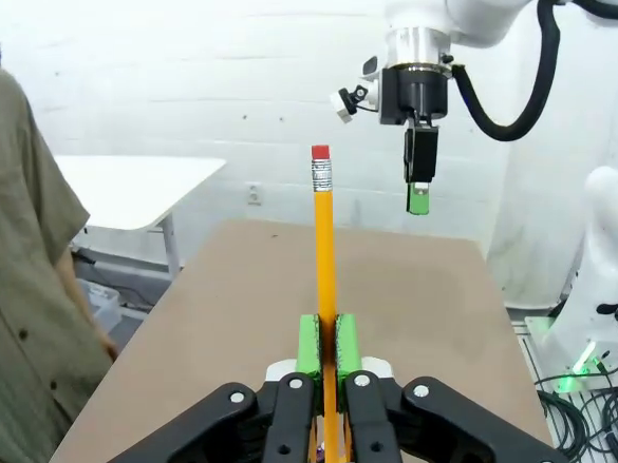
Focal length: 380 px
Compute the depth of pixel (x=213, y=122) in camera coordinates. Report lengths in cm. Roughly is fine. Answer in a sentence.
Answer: From the viewpoint of this photo, pixel (x=213, y=122) is 164 cm away.
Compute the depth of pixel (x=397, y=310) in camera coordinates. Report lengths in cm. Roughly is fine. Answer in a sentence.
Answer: From the viewpoint of this photo, pixel (x=397, y=310) is 60 cm away.
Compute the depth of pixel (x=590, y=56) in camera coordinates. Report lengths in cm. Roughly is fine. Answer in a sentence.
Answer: From the viewpoint of this photo, pixel (x=590, y=56) is 125 cm away.
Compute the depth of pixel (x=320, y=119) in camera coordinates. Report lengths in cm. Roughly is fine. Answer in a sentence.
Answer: From the viewpoint of this photo, pixel (x=320, y=119) is 157 cm away.
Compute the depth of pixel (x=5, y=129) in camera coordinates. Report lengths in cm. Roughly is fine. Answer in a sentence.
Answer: From the viewpoint of this photo, pixel (x=5, y=129) is 42 cm away.
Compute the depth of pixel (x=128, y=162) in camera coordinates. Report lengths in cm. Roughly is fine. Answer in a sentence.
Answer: From the viewpoint of this photo, pixel (x=128, y=162) is 124 cm away.
